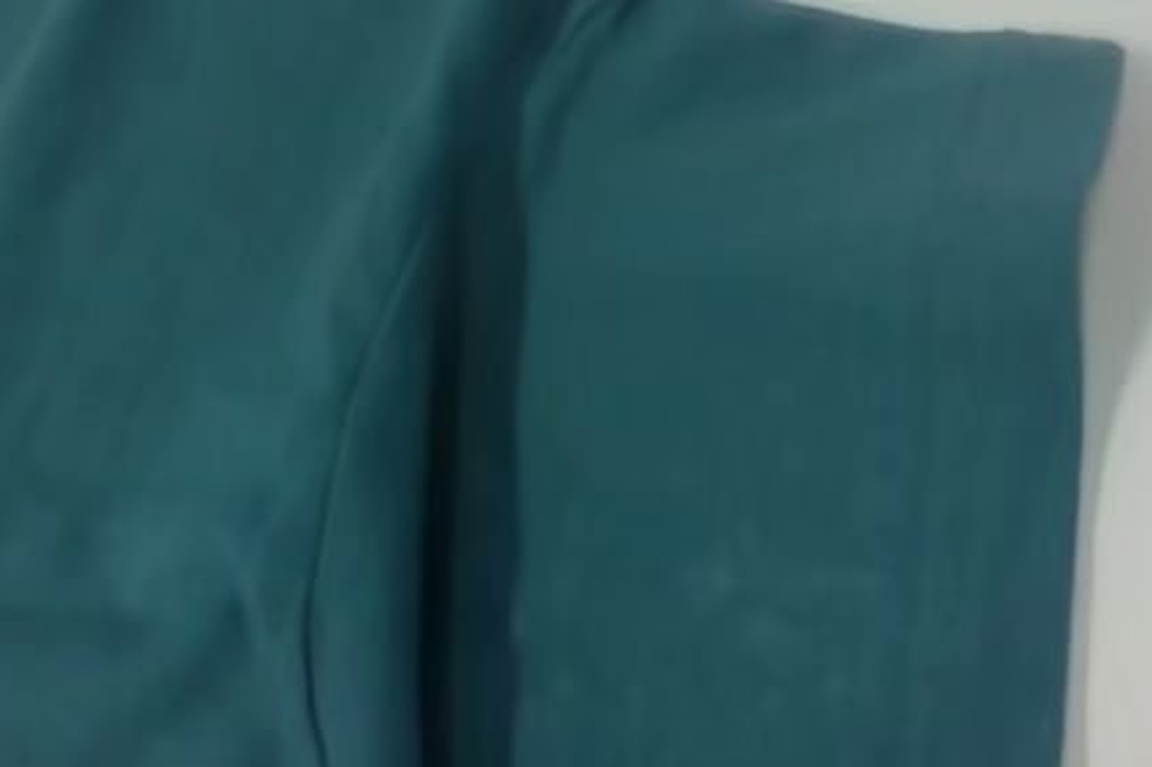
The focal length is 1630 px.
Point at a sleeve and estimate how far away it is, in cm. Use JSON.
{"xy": [757, 631], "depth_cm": 22.9}
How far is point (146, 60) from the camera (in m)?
0.312
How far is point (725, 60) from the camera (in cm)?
27.0
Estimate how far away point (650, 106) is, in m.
0.271
